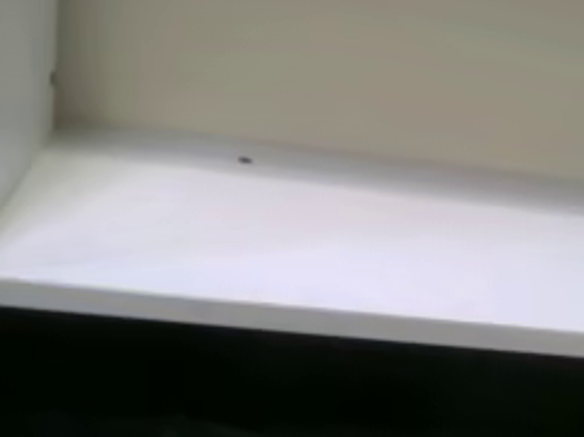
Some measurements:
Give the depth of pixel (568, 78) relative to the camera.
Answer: 48.8 cm.
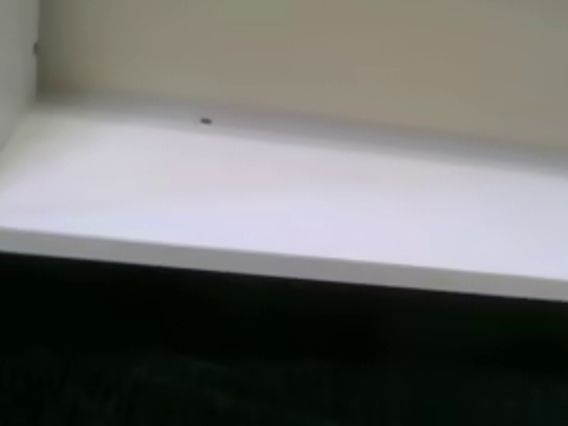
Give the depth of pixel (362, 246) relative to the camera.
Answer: 34.7 cm.
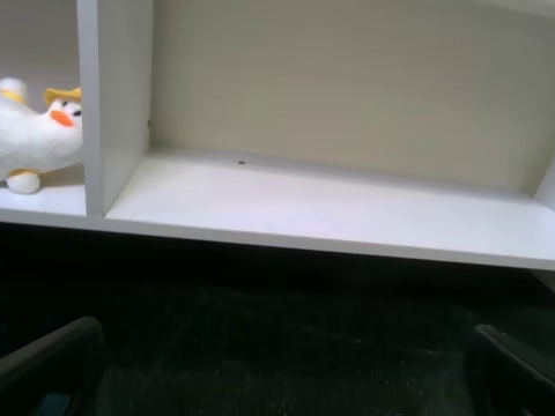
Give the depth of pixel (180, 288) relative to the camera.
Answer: 38.7 cm.
